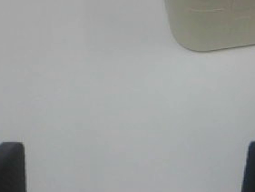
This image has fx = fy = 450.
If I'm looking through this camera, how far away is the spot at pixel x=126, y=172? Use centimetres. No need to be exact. 39
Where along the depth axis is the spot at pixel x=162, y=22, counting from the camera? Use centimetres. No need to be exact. 48
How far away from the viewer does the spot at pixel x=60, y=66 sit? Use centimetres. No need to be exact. 45
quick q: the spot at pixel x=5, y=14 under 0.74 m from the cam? yes
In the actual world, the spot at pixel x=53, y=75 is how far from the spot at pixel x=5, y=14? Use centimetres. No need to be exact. 11
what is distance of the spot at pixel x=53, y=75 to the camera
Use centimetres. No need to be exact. 45
